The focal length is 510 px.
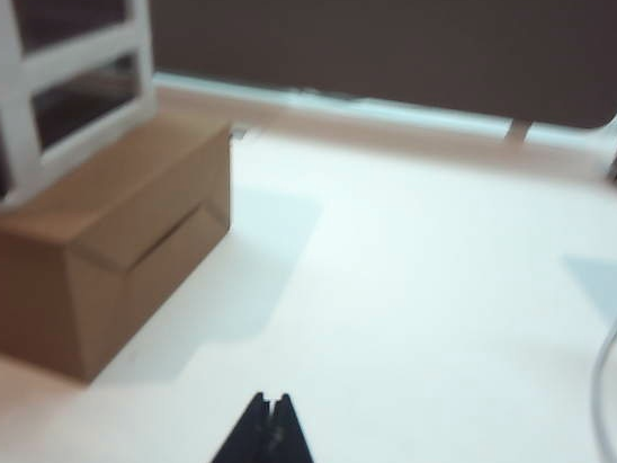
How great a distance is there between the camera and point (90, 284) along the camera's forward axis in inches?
10.43

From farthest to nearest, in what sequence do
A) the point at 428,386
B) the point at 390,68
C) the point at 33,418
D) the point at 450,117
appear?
the point at 450,117 > the point at 390,68 > the point at 428,386 > the point at 33,418

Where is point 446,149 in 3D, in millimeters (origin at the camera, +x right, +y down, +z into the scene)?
(165, -99, 607)

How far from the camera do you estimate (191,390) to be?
288 millimetres

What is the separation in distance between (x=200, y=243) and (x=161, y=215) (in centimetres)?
6.7

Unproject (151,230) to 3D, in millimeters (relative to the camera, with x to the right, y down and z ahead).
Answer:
(-93, -1, 308)

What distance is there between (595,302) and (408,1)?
1.270ft

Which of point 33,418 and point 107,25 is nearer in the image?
point 33,418

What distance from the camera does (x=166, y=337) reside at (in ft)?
1.05

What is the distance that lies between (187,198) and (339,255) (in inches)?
5.11

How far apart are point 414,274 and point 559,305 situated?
0.346 ft

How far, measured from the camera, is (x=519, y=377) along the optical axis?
31.3cm

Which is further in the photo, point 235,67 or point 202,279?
point 235,67

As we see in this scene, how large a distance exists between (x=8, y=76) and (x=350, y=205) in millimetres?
301

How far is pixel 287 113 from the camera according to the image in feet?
2.20

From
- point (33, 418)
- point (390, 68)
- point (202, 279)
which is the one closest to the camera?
point (33, 418)

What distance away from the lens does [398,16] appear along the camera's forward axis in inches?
23.24

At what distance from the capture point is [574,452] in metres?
0.27

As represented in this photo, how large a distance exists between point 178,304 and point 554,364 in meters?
0.25

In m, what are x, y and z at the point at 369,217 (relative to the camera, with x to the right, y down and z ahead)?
(0.055, -0.012, 0.460)

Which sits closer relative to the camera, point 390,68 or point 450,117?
point 390,68

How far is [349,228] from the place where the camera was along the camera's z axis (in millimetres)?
442

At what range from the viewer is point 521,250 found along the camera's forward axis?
43.2cm
